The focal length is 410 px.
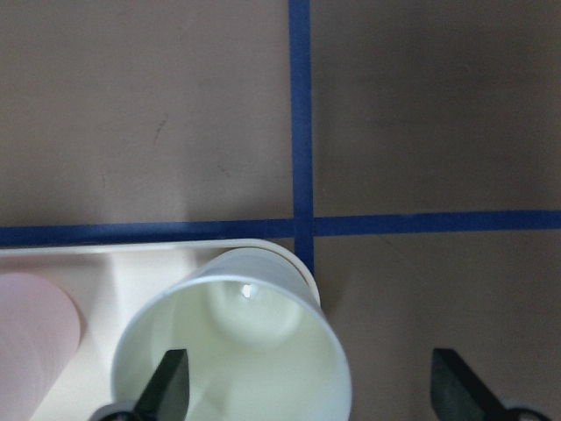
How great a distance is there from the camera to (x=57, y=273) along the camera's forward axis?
0.684ft

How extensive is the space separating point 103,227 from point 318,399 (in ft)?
0.436

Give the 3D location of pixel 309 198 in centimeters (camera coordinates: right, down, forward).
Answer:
(1.4, -0.7, 20.4)

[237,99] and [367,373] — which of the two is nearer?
[237,99]

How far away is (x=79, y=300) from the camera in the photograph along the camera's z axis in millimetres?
211

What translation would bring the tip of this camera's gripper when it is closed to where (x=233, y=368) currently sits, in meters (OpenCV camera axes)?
(-0.037, 0.020, 0.042)

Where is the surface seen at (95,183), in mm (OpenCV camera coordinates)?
(-94, -14, 204)

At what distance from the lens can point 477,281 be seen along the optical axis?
0.210 m

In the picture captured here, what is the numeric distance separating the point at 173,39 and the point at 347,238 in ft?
0.421

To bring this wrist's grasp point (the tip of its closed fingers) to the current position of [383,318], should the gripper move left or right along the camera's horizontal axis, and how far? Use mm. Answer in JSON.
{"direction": "right", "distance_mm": 40}

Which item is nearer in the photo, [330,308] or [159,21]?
[159,21]

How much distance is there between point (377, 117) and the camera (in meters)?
0.197

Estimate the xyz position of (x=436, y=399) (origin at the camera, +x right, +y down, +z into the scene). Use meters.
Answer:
(0.054, 0.066, 0.143)

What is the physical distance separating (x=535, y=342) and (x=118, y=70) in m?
0.253

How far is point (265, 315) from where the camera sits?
21.2cm

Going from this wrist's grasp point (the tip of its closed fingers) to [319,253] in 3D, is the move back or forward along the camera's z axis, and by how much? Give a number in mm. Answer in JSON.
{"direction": "forward", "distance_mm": 48}

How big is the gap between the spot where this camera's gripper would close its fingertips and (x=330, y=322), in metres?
0.056

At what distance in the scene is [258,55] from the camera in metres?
0.193

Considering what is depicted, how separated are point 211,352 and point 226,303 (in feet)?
0.082

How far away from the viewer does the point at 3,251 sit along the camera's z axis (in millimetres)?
203

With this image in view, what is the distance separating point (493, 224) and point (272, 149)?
11.8cm

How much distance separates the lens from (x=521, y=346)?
0.705 ft

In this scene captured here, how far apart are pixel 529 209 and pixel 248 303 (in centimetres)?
15.0

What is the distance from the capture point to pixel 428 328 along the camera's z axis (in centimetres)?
21.4
